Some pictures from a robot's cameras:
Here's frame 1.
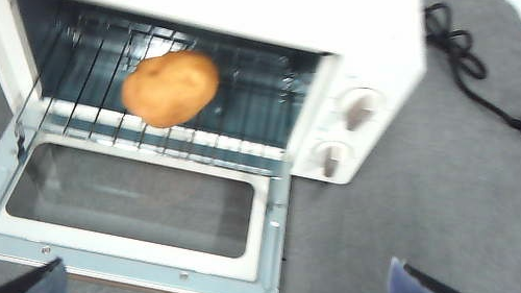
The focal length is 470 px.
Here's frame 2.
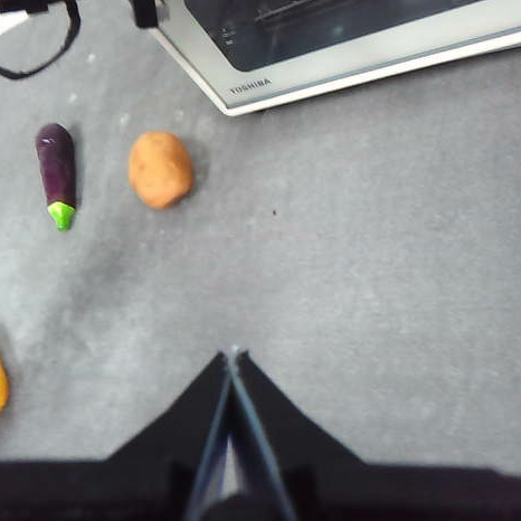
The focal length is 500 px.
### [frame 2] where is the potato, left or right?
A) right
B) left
B

